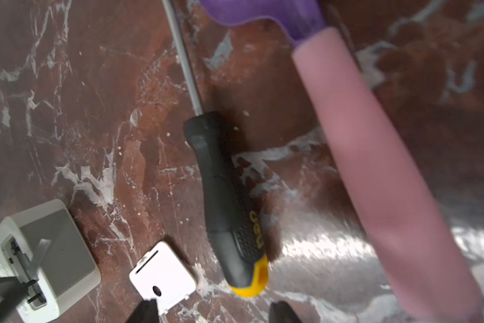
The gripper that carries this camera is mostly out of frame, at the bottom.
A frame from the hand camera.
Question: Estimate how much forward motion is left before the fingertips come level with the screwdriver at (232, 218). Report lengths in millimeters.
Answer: approximately 37 mm

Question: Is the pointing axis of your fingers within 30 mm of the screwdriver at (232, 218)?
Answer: yes

